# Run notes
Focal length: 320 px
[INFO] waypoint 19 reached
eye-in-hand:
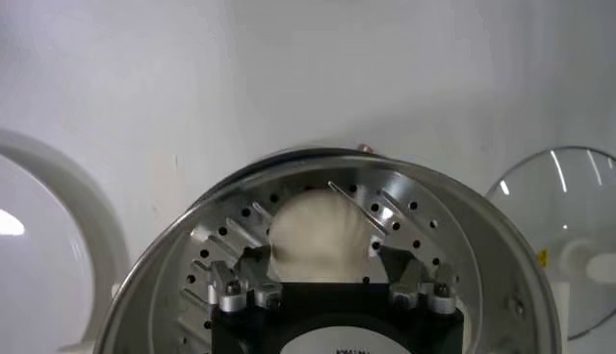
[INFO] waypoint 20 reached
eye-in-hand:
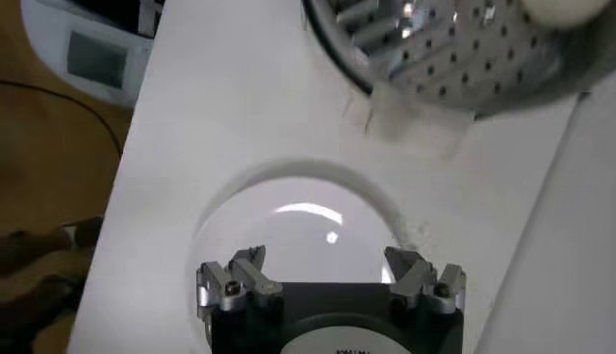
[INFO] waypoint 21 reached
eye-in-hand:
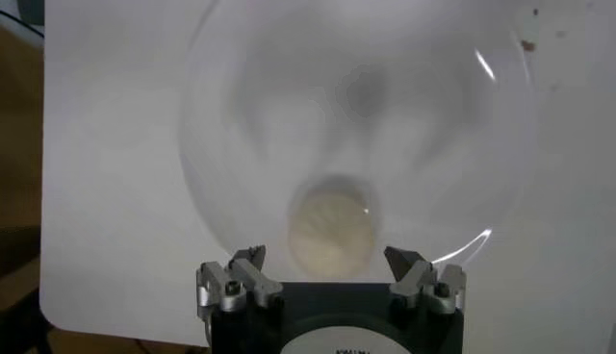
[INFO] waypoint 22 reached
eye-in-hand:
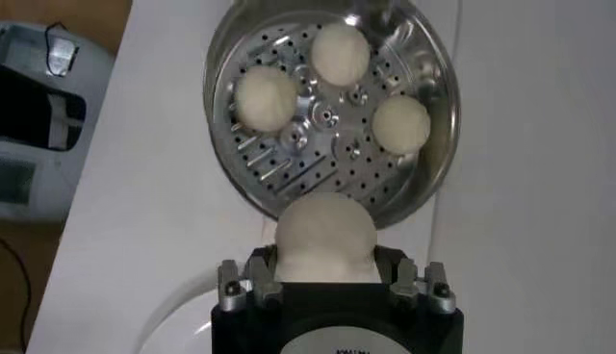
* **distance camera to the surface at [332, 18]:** 43 cm.
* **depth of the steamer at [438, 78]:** 39 cm.
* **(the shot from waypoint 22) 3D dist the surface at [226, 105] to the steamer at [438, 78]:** 26 cm.
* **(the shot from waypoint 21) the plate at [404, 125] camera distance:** 30 cm.
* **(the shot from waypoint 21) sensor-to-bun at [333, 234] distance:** 31 cm.
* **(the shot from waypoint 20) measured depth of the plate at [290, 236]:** 46 cm.
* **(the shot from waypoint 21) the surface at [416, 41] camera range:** 28 cm.
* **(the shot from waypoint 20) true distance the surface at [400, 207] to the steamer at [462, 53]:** 23 cm.
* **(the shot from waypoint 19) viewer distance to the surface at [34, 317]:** 37 cm.
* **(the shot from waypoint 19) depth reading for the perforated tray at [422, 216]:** 27 cm.
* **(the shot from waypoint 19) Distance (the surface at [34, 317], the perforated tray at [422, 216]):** 45 cm.
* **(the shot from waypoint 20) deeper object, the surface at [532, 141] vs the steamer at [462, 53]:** The surface at [532, 141].
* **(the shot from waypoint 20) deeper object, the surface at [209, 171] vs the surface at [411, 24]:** The surface at [209, 171].
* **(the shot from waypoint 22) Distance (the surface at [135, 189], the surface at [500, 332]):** 72 cm.
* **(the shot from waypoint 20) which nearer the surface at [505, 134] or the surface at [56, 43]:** The surface at [505, 134].
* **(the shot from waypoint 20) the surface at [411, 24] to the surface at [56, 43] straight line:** 107 cm.
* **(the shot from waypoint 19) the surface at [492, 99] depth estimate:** 42 cm.
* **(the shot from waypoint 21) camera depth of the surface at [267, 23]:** 27 cm.
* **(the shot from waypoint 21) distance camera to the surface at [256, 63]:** 28 cm.
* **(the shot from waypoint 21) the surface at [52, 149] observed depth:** 30 cm.
